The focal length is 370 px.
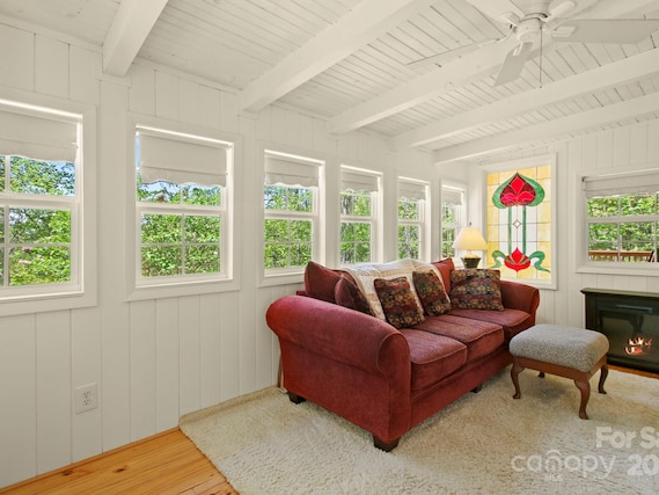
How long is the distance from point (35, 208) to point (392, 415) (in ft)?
7.51

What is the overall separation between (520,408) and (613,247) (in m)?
2.40

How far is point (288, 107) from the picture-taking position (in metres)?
3.09

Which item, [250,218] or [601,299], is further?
[601,299]

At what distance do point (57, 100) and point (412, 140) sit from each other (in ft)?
9.55

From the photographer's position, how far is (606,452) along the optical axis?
78.9 inches

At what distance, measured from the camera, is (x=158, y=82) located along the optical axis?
7.97 ft

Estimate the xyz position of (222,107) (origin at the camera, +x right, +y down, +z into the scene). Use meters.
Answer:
(-0.77, -1.02, 2.71)

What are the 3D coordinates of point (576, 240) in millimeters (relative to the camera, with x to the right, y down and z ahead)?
(2730, -77, 3934)

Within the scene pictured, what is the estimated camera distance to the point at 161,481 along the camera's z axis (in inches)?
76.6

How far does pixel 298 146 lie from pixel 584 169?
313cm

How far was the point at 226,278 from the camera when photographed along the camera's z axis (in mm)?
2753

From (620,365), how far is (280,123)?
386 centimetres

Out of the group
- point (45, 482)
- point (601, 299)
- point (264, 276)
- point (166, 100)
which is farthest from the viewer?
point (601, 299)

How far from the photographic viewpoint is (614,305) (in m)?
3.42

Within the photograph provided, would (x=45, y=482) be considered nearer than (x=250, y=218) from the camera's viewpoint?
Yes

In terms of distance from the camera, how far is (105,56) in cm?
215

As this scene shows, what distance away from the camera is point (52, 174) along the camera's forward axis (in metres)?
2.17

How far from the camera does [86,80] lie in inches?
85.4

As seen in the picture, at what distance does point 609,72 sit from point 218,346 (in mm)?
3279

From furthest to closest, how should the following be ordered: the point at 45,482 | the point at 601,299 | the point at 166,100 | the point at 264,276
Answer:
the point at 601,299
the point at 264,276
the point at 166,100
the point at 45,482

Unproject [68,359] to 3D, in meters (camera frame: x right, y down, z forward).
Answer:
(-1.45, 0.63, 2.11)

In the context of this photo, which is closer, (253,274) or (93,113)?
(93,113)
